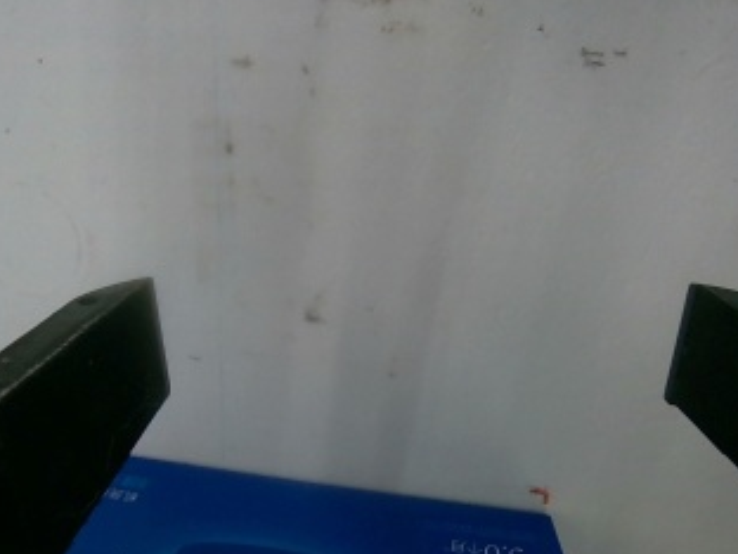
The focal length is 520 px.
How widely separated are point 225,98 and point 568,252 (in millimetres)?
145

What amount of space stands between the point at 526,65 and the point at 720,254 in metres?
0.106

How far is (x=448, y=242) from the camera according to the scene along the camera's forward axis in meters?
0.205

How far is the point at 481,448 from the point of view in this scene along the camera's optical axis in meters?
0.233

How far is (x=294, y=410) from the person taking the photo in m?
0.234

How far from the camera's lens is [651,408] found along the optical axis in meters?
0.222

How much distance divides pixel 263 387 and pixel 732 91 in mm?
216

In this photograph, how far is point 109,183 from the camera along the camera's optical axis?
0.207 metres

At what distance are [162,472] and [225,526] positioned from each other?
0.047 m

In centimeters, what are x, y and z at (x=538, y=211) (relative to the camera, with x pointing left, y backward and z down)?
(-6.5, -19.9, -2.5)

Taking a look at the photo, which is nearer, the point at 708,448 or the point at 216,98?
the point at 216,98

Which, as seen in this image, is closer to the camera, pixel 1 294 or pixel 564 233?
pixel 564 233

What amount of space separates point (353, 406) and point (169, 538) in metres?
0.092

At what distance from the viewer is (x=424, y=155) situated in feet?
0.640

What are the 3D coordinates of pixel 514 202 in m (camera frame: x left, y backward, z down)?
(-0.056, -0.198, -0.029)

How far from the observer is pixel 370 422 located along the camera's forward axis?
23.3 cm

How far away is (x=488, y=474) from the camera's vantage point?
23.8cm

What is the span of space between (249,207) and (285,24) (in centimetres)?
6.9

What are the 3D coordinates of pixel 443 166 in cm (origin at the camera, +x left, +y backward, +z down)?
(-2.8, -19.6, -4.2)

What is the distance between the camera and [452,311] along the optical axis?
214mm

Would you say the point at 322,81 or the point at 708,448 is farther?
the point at 708,448
